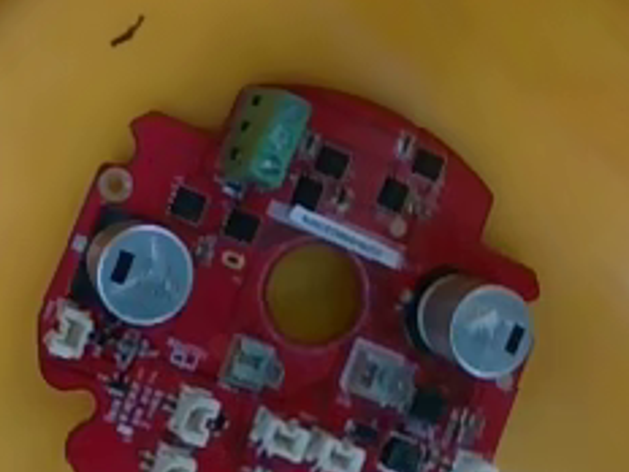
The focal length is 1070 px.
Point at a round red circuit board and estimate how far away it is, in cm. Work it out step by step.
Pixel: (288, 332)
Edges: (55, 276), (513, 400)
Span in the image = sqrt((513 - 55)**2 + (400 - 276)**2) = 474 px
Actual span ~ 9.1 cm
Distance from the camera = focal length * actual span / span in the image = 1070 * 9.1 / 474 = 20.5 cm
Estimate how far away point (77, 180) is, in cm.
19.4
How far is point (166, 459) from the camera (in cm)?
18.8
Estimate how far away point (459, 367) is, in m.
0.189
